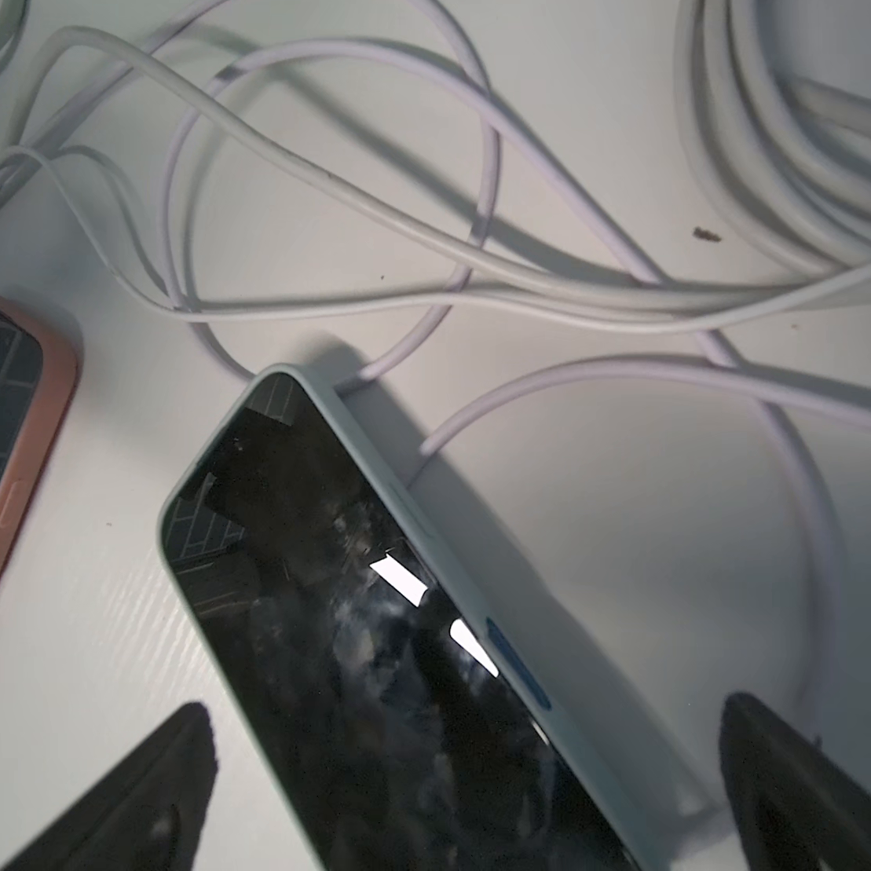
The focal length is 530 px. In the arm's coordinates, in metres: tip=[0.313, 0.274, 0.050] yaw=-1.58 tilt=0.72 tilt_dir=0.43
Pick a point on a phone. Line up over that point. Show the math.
Phone: pixel (385, 623)
Going straight down, the gripper lands at: (491, 683)
Offset right in the image ≈ -0.026 m
Offset up in the image ≈ 0.010 m
Image right, in the arm's axes = (cos(yaw), sin(yaw)) = (cos(-1.58), sin(-1.58)) = (-0.009, -1.000)
Image up, in the arm's axes = (-sin(yaw), cos(yaw)) = (1.000, -0.009)
Move = offset right × image right + offset up × image up = -0.026 × (-0.009, -1.000) + 0.010 × (1.000, -0.009) = (0.010, 0.026) m
Goal = tip + move = (0.313, 0.274) + (0.010, 0.026) = (0.323, 0.300) m
Distance to move = √(0.010² + 0.026²) = 0.028 m
Lined up already (within 0.02 m)? 0.028 ≥ 0.02, so no
